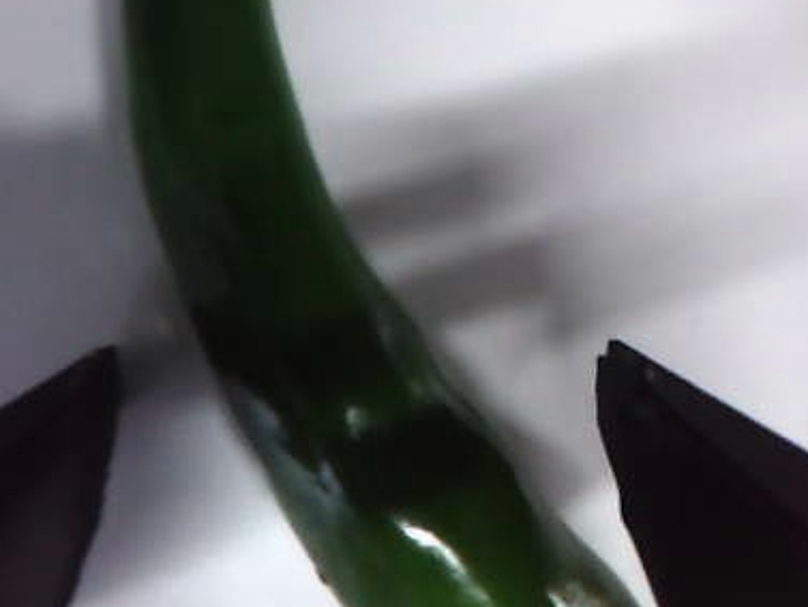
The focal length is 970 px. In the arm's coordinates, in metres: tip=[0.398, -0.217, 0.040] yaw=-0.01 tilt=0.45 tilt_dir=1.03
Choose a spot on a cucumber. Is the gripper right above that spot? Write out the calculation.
Cucumber: at (298, 309)
Spot straight below the gripper: (359, 378)
Offset right in the image ≈ -0.010 m
Offset up in the image ≈ 0.011 m
Image right, in the arm's axes = (cos(yaw), sin(yaw)) = (cos(-0.01), sin(-0.01)) = (1.000, -0.010)
Image up, in the arm's axes = (-sin(yaw), cos(yaw)) = (0.010, 1.000)
Move = offset right × image right + offset up × image up = -0.010 × (1.000, -0.010) + 0.011 × (0.010, 1.000) = (-0.010, 0.011) m
Goal = tip + move = (0.398, -0.217) + (-0.010, 0.011) = (0.388, -0.206) m
Distance to move = √((-0.010)² + 0.011²) = 0.015 m
Lined up (within 0.02 m)? 0.015 < 0.02, so yes
